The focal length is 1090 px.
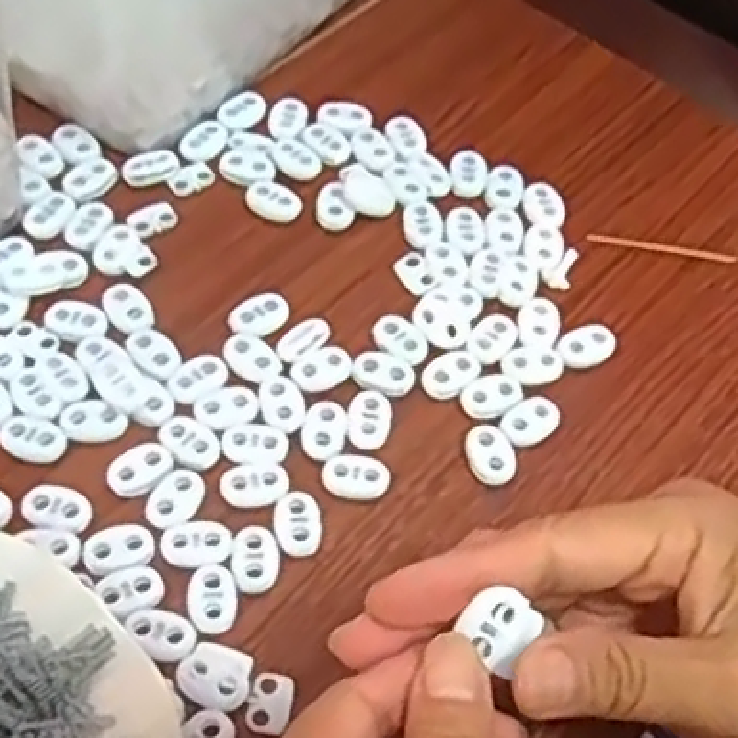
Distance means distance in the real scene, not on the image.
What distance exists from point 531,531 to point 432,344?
141mm

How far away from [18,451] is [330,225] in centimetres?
15.0

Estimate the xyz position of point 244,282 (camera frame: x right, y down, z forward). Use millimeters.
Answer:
(-47, -32, 416)

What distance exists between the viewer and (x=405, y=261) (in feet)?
1.398

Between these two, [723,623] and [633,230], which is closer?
[723,623]

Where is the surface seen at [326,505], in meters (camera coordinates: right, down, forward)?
(-0.014, 0.046, 0.361)

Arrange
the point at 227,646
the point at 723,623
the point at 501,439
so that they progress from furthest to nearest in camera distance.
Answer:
the point at 501,439
the point at 227,646
the point at 723,623

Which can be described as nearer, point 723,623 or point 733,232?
point 723,623

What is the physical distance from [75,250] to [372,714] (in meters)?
0.235

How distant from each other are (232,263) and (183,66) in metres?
0.099

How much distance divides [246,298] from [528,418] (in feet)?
0.373

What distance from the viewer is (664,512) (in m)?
0.270

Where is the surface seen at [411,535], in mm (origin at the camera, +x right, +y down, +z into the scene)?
(14, 56, 361)

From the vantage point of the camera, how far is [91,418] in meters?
0.371

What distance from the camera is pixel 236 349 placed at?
0.392 meters

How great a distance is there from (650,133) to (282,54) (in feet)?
0.535

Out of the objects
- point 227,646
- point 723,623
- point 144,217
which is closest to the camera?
point 723,623

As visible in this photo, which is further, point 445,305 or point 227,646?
point 445,305

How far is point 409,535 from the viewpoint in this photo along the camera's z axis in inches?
14.20

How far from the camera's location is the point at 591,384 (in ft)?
1.307

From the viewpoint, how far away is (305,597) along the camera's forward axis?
0.343 metres

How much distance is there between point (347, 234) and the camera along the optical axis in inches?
17.08

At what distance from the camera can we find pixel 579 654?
26.0 cm
